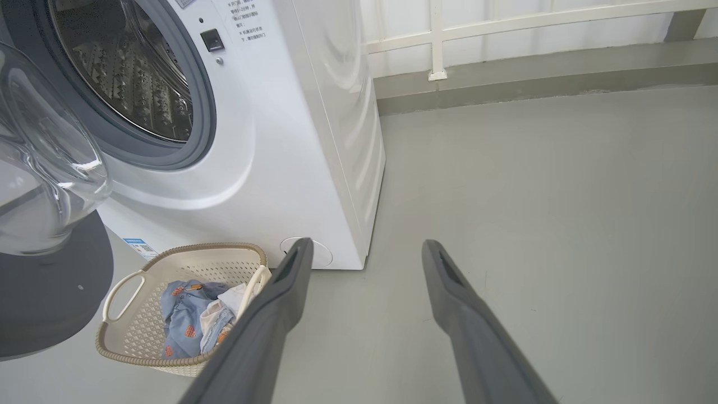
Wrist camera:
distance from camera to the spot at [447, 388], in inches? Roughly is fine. 15in.
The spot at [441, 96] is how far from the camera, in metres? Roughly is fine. 1.01m.
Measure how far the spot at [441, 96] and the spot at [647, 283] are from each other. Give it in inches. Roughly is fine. 31in.
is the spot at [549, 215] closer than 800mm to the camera Yes.
